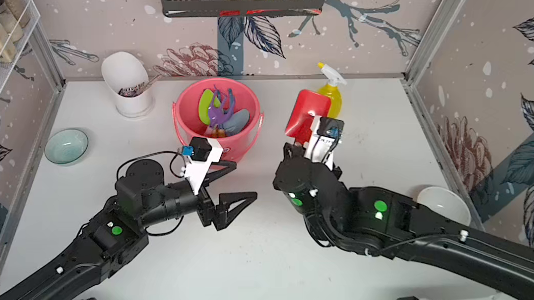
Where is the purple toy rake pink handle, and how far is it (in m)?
(221, 108), 0.983 m
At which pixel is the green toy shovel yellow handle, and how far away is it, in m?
(203, 105), 0.998 m
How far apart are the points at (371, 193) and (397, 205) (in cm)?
3.4
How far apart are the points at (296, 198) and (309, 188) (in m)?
0.02
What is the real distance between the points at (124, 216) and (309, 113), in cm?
35.8
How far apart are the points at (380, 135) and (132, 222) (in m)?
0.80
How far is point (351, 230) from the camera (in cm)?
47.9
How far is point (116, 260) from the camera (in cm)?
54.4
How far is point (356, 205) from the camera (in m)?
0.51
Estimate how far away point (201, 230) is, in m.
0.91
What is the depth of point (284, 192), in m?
0.49
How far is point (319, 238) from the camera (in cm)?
52.9
